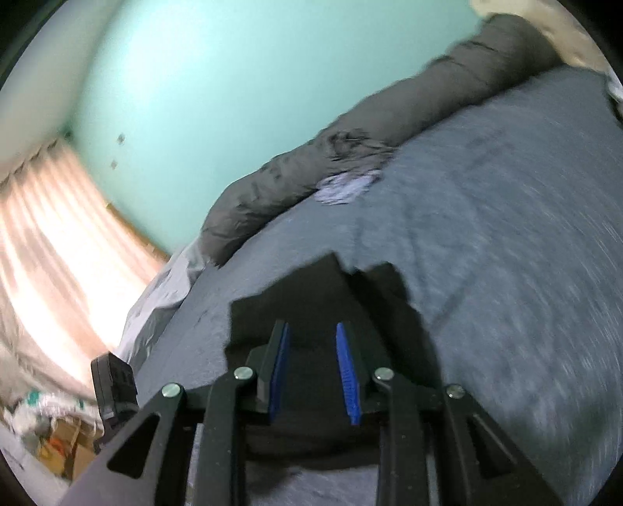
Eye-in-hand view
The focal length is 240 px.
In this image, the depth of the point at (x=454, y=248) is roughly 26.5 cm.
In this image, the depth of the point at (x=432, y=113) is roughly 55.2 cm.
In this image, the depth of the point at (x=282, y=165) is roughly 89.2 cm.
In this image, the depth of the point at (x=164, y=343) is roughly 81.3 cm.
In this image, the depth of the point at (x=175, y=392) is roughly 6.4 cm.
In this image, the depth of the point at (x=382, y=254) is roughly 35.9 cm.
